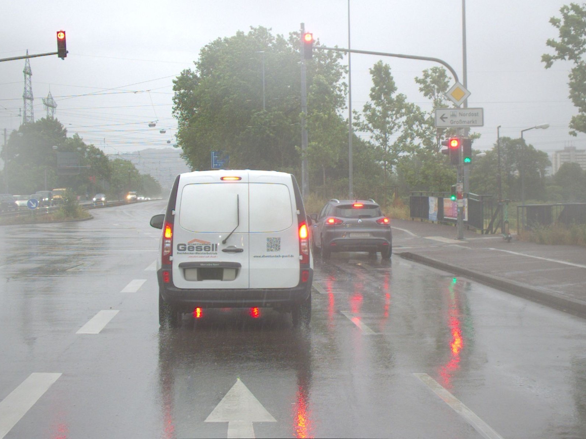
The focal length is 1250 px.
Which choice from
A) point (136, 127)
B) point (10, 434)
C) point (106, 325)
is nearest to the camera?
point (10, 434)

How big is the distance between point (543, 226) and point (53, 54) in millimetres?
15912

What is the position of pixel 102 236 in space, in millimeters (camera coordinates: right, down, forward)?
(-2061, 186, 13565)

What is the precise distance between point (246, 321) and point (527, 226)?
24863 mm

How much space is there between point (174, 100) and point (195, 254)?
1682 mm

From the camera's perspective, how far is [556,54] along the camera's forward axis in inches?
1327

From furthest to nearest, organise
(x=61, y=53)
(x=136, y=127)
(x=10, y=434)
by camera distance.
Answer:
1. (x=61, y=53)
2. (x=136, y=127)
3. (x=10, y=434)

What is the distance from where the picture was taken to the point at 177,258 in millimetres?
13583

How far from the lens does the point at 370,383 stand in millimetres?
10151

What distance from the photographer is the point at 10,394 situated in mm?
9374

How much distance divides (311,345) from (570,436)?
558 centimetres

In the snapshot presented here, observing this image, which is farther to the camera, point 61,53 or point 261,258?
point 61,53

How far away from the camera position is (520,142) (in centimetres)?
3944

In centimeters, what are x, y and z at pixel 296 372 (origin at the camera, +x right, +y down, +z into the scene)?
(4, 166, 1368)

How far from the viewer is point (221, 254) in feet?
44.8

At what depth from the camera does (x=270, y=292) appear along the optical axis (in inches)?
538

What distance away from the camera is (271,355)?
44.8 feet

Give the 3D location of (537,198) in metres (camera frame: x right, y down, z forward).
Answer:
(7.62, -0.64, 39.24)

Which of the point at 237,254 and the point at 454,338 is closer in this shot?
the point at 237,254

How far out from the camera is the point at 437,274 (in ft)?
131

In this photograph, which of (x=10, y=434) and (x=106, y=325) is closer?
(x=10, y=434)

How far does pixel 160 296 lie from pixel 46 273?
5206cm

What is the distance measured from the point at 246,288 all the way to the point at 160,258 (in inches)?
39.1
